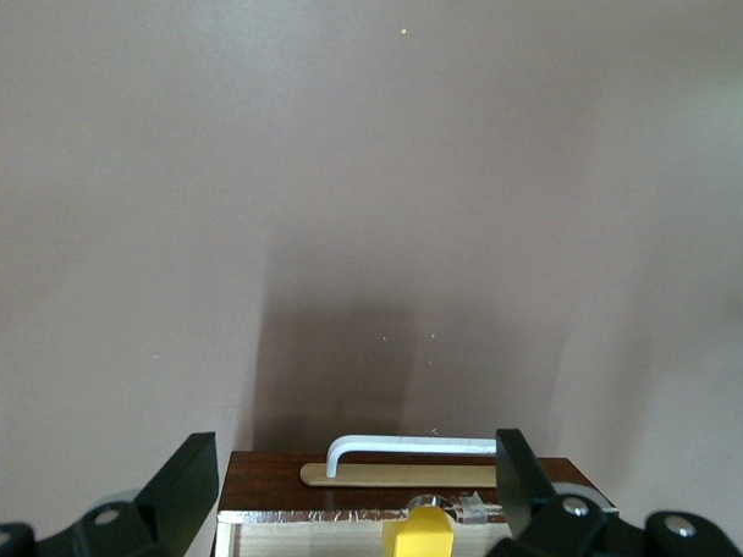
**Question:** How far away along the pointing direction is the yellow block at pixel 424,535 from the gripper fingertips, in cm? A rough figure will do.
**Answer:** Something like 20 centimetres.

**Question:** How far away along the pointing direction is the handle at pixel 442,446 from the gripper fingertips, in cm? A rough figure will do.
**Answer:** Something like 21 centimetres.

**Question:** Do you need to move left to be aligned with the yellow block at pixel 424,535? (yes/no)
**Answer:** No.

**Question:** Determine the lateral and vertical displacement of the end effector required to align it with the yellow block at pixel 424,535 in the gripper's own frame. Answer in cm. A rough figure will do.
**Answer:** The gripper should go 4 centimetres to the right and 18 centimetres down.

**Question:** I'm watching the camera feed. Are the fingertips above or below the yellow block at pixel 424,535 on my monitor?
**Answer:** In the photo, the fingertips are above the yellow block at pixel 424,535.

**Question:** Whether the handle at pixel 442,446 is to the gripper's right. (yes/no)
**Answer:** Yes.

